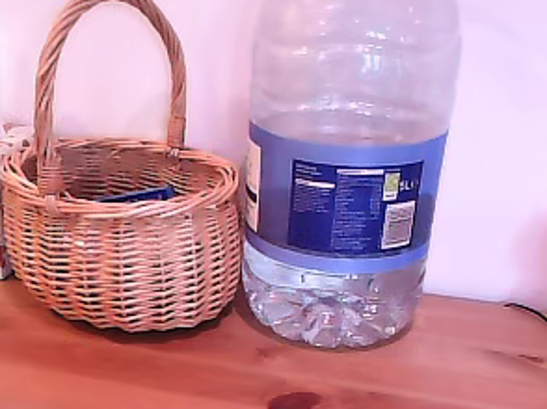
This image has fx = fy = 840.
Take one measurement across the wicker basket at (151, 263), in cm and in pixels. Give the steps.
Real size ≈ 17.8 cm
Edges: (7, 161), (210, 154)
Size in the image = sqrt((210 - 7)^2 + (161 - 154)^2) = 203 px
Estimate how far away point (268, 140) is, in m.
0.632
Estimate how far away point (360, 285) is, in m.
0.655
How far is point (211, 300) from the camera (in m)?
0.698
